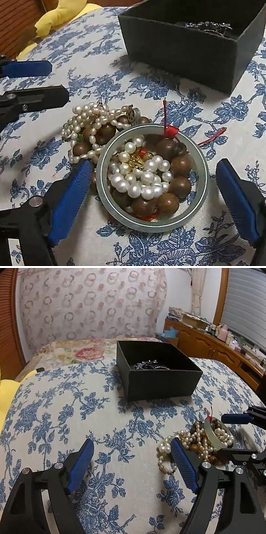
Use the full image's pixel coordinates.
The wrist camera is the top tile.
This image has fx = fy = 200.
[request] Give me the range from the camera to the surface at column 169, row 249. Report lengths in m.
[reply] Roughly 0.105 m from the viewpoint.
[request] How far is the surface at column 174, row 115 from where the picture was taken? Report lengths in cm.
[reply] I'd estimate 16.1 cm.
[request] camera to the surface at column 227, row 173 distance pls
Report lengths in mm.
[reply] Around 97 mm.
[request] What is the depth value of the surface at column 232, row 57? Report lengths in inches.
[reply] Maybe 4.9 in.
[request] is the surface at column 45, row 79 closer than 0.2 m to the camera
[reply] No.
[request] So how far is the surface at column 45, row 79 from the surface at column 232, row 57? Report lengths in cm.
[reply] 23.0 cm
